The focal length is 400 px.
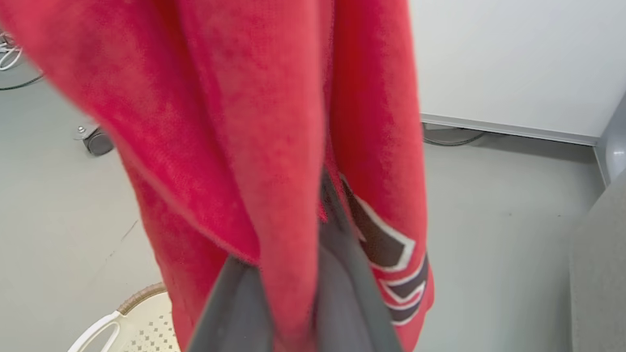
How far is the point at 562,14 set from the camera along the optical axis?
1.720 feet

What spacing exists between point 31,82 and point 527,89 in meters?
1.188

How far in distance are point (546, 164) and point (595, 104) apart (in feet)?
0.465

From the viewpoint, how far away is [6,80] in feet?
3.402

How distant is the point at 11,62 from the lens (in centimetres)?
109.7

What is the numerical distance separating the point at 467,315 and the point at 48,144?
89.5cm

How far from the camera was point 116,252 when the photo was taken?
2.160 feet

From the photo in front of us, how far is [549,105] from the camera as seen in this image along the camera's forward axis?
0.632m

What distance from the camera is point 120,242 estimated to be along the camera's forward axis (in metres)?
0.673

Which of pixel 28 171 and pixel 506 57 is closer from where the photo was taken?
pixel 506 57

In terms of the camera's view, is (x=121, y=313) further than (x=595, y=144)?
No

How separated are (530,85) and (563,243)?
0.248m

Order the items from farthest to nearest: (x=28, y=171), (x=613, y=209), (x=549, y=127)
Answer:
(x=28, y=171), (x=549, y=127), (x=613, y=209)

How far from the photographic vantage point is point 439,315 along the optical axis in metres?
0.558

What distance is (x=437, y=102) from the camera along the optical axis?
69.0cm

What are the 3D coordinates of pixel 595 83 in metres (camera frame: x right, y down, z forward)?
(0.420, -0.137, 0.583)

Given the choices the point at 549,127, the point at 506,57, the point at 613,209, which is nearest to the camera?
the point at 613,209

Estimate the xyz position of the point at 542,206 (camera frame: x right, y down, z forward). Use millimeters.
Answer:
(378, 50, 662)

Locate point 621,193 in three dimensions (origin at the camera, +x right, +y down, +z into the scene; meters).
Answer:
(0.302, 0.017, 0.390)

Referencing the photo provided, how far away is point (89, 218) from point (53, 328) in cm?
20.0

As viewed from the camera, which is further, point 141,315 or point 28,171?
point 28,171

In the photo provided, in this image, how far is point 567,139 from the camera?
0.670 m

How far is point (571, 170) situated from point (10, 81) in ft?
4.466
